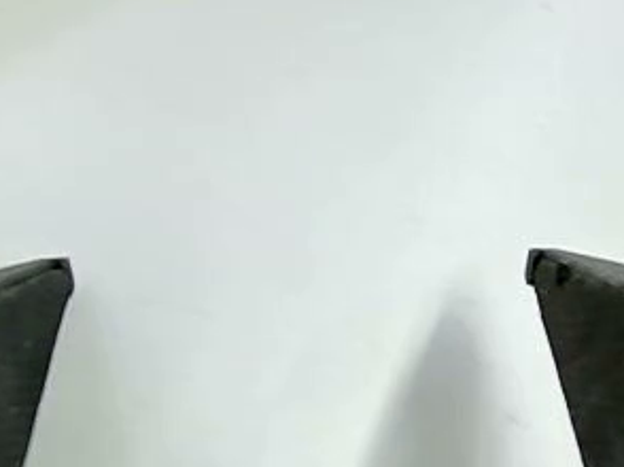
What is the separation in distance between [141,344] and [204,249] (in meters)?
0.020

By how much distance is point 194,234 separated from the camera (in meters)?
0.116

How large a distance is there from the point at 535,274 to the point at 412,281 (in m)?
0.024

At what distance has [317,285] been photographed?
0.379ft

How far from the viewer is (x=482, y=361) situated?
4.52 inches

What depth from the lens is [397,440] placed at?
10.8 centimetres

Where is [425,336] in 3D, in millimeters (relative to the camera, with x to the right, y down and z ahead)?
(20, 18, 115)

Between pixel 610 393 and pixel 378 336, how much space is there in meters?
0.043

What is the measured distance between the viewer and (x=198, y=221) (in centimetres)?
11.7

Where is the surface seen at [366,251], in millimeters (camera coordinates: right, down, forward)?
(10, 3, 119)

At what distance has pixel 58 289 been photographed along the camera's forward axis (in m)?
0.100

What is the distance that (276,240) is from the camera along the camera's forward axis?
0.385ft

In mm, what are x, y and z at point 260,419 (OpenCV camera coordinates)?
(-9, 30, 107)

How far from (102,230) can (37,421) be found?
0.107ft

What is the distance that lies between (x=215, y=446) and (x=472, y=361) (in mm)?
46

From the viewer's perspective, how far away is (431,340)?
11.5 centimetres

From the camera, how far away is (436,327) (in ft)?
0.380
